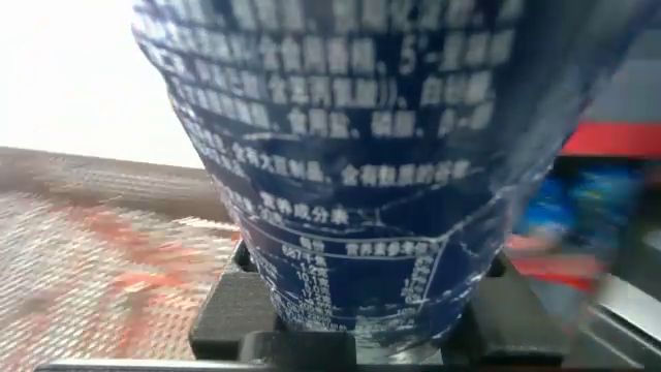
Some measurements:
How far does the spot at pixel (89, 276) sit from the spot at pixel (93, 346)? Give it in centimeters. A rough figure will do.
9

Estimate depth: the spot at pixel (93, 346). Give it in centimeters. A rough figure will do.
39

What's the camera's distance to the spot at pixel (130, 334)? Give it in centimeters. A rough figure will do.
40

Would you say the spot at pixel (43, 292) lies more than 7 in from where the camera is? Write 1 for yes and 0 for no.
1

